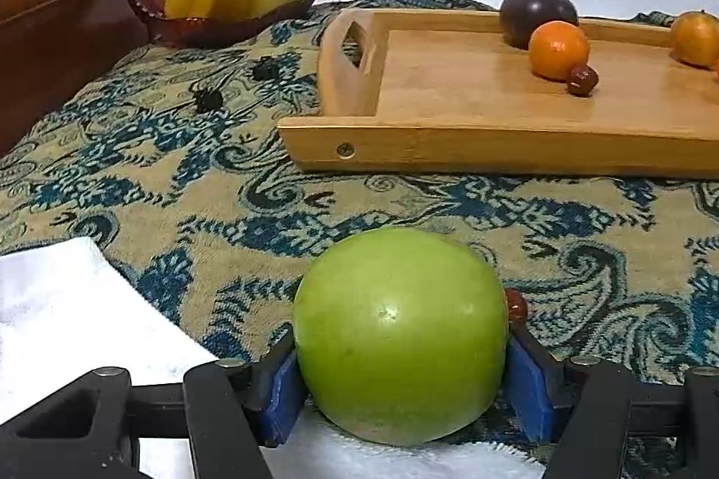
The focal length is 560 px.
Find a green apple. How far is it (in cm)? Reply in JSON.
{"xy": [399, 336], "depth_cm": 11.5}
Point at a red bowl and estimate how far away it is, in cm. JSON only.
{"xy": [211, 32], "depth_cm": 49.4}
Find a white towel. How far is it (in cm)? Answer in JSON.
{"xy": [17, 321], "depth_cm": 16.5}
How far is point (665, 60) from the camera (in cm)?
43.6
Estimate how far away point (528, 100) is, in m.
0.335
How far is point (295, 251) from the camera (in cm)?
22.3
